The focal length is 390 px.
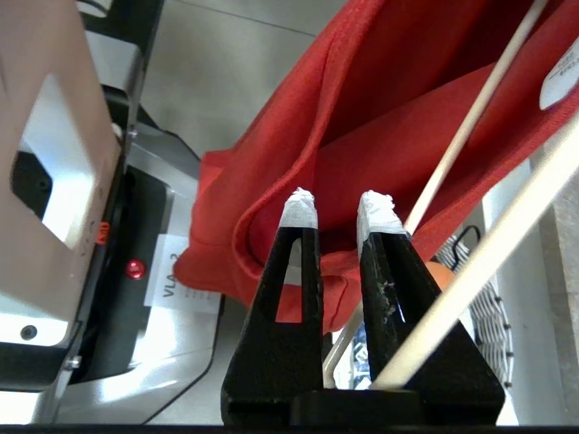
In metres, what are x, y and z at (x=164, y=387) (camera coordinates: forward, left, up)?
(0.478, 0.152, -0.209)

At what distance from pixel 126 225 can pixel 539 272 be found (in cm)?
76.7

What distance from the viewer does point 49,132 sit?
24.9 centimetres

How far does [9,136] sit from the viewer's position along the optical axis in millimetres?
159

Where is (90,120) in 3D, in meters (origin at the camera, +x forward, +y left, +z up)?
(0.267, 0.134, 0.065)

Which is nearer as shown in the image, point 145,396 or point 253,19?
point 145,396

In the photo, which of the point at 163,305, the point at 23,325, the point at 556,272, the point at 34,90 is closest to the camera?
the point at 34,90

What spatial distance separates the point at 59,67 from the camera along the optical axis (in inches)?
7.70

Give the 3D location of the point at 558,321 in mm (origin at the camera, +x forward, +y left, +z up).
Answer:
(711, -509, -198)

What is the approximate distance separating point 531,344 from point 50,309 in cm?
83.8

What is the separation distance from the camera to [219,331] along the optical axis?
536 millimetres

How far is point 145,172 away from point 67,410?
31.5 centimetres

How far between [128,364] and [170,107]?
56.4 centimetres

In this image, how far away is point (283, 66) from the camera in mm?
983

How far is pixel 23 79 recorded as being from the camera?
6.33 inches

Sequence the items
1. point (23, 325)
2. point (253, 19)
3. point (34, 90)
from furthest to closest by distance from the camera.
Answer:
1. point (253, 19)
2. point (23, 325)
3. point (34, 90)

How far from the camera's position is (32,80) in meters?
0.169

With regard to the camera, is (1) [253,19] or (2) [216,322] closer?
(2) [216,322]

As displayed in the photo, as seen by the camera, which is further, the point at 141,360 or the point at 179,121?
the point at 179,121

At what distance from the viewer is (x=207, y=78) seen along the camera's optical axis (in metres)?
0.909

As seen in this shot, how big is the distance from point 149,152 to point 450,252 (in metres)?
0.476

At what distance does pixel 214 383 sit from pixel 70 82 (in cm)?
42.7

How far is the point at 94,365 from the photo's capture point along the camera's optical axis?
1.570ft
